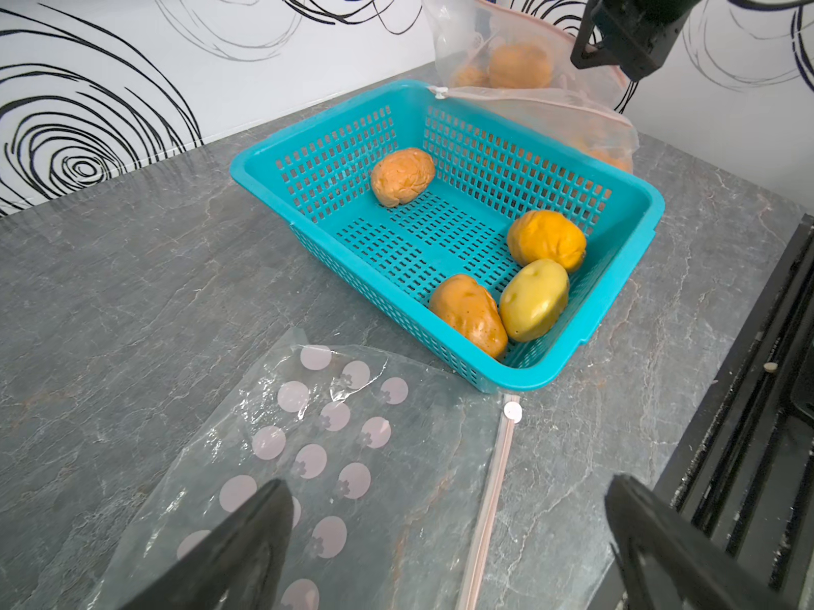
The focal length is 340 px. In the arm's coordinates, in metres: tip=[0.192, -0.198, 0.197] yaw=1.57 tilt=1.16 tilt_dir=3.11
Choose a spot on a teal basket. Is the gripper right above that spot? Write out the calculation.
Teal basket: at (508, 172)
Spot straight below the gripper: (424, 564)
Gap right in the image ≈ 0.084 m
Gap up in the image ≈ 0.358 m
Image right, in the arm's axes = (cos(yaw), sin(yaw)) = (cos(1.57), sin(1.57)) = (0.001, 1.000)
Image up, in the arm's axes = (-sin(yaw), cos(yaw)) = (-1.000, 0.001)
Move = gap right * image right + gap up * image up = 0.084 * (0.001, 1.000) + 0.358 * (-1.000, 0.001) = (-0.358, 0.084) m
Goal = tip + move = (0.192, -0.198) + (-0.358, 0.084) = (-0.166, -0.114) m
Length of the move = sqrt((-0.358)^2 + 0.084^2) = 0.368 m
Lined up (within 0.02 m)? 0.368 >= 0.02, so no
